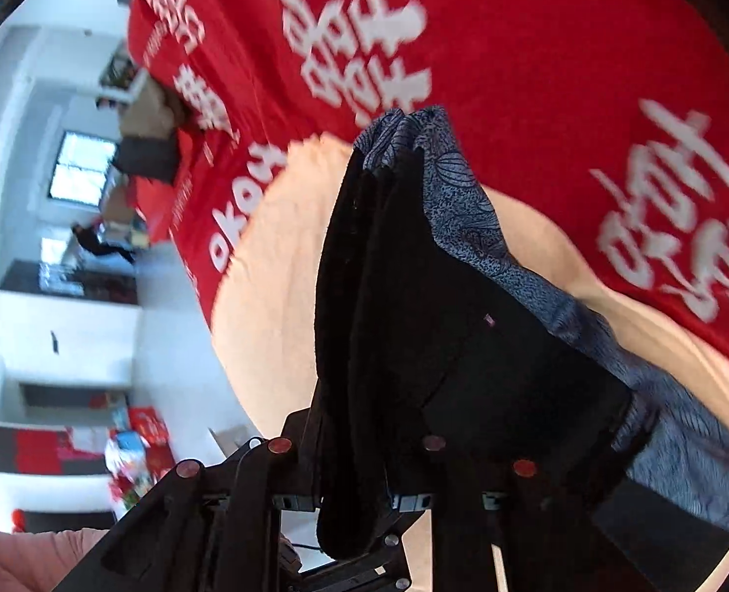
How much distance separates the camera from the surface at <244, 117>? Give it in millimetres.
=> Roughly 585 millimetres from the viewpoint.
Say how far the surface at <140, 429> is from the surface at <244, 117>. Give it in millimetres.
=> Around 2833 millimetres.
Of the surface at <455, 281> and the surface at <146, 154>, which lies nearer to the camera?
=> Should be the surface at <455, 281>.
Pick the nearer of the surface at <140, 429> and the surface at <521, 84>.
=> That would be the surface at <521, 84>.
